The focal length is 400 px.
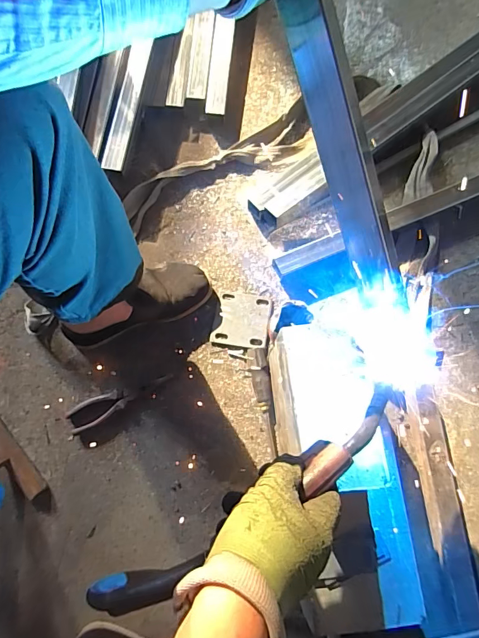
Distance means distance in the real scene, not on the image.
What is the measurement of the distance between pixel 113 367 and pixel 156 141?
1.598 ft

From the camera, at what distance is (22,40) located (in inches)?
9.50

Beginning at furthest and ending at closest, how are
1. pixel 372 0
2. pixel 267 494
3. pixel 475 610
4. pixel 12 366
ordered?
1. pixel 372 0
2. pixel 12 366
3. pixel 475 610
4. pixel 267 494

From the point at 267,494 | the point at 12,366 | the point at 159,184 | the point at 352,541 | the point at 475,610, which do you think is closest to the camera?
the point at 267,494

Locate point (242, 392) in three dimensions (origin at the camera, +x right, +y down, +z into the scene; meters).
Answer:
(0.006, 0.138, 0.744)

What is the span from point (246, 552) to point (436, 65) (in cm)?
105.6

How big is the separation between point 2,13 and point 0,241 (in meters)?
0.163

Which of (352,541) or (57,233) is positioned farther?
(352,541)

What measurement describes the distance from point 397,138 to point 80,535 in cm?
98.7

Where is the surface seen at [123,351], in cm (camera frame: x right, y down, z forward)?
(-22.1, 6.1, 76.2)

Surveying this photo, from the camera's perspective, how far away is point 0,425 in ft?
2.357

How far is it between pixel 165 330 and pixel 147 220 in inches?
9.33

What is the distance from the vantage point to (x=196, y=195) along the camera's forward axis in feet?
2.776

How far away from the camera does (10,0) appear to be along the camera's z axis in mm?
227

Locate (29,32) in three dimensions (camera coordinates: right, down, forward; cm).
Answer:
(-12.6, -17.2, 23.9)

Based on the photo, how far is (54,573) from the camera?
2.188 feet

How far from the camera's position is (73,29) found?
253 mm

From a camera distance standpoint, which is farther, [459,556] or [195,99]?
[195,99]

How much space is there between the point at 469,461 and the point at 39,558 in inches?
30.21

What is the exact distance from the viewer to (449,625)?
60.9cm

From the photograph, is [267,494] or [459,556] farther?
[459,556]

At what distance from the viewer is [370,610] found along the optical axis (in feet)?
1.715

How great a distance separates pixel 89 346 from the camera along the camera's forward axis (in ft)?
2.449
